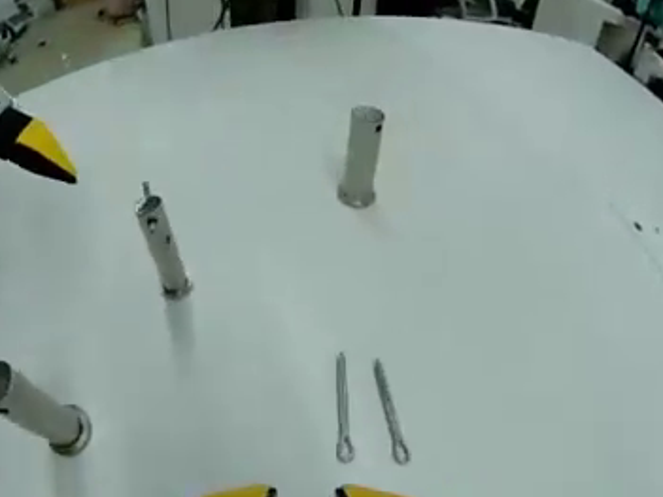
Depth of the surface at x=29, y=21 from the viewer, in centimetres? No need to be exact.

323 centimetres.

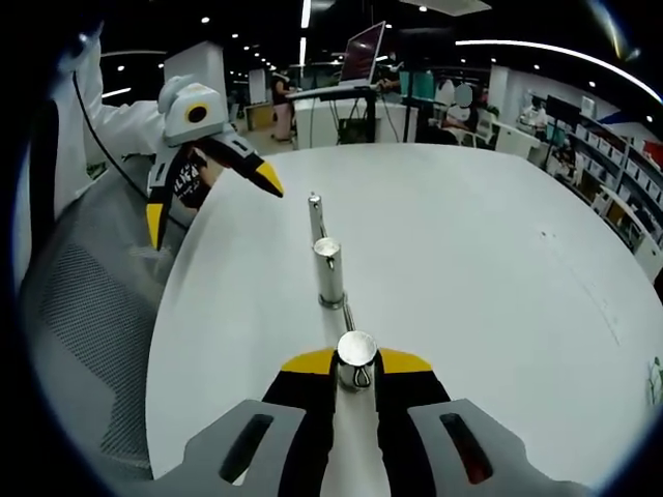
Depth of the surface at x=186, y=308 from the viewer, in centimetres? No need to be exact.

19 centimetres.

